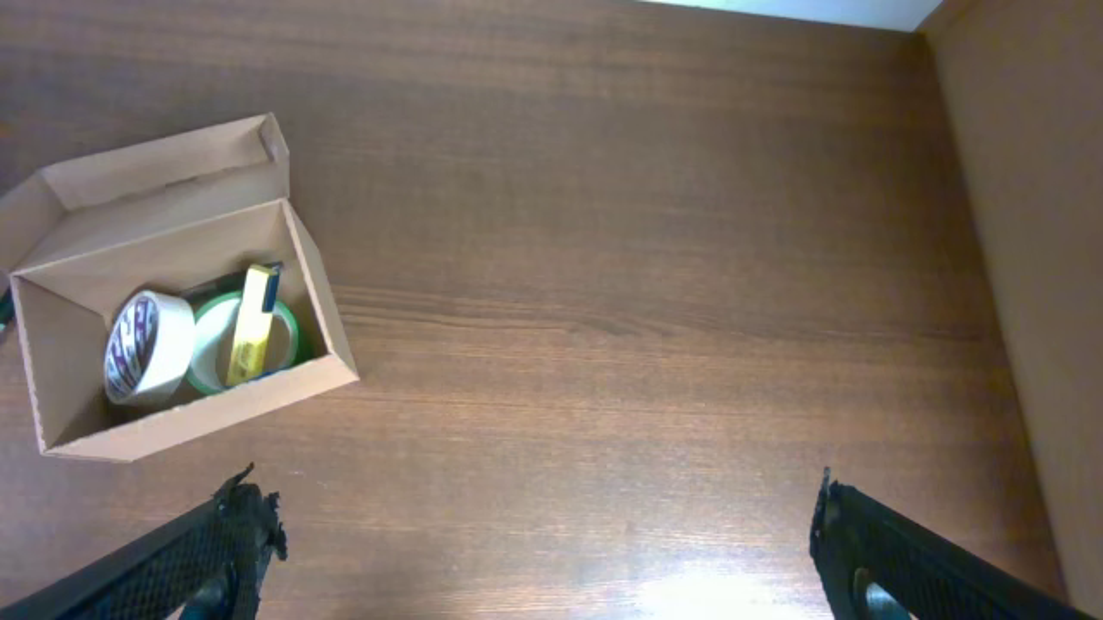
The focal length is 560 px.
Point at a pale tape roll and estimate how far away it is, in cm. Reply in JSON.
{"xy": [150, 343], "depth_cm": 42.0}
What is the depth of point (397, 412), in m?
0.492
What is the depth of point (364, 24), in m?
0.613
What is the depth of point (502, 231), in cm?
55.8
